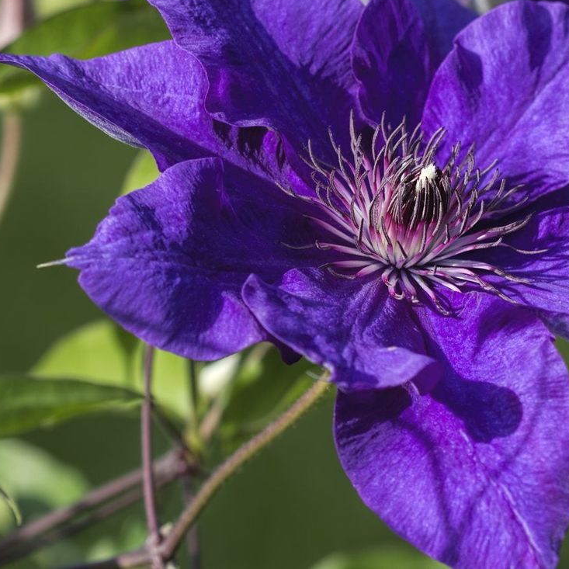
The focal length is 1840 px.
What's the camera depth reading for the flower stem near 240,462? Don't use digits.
eleven inches
